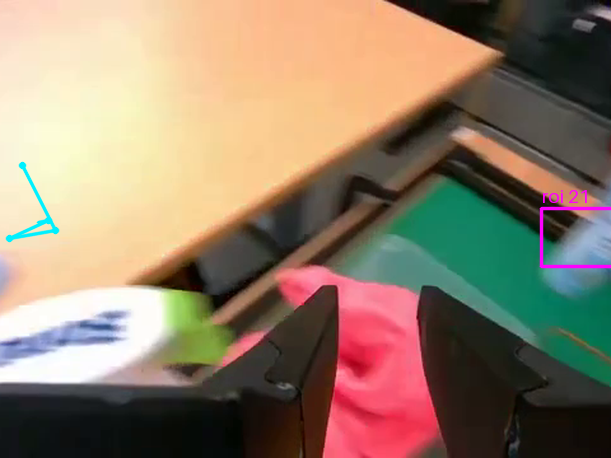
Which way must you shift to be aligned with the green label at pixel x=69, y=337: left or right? left
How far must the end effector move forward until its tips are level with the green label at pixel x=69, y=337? about 1.0 inches
